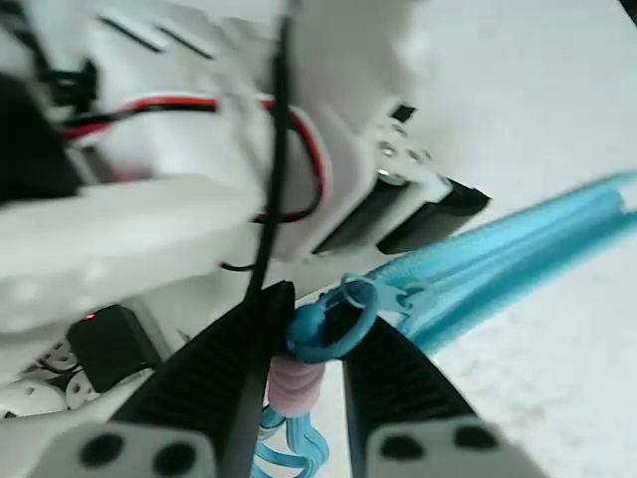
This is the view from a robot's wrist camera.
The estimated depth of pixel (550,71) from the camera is 42.4 cm.
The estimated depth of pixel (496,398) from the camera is 32.5 cm.
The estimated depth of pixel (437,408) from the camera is 8.8 cm.
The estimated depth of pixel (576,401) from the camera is 33.2 cm.
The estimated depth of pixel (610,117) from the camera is 41.7 cm.
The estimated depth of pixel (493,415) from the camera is 32.2 cm.
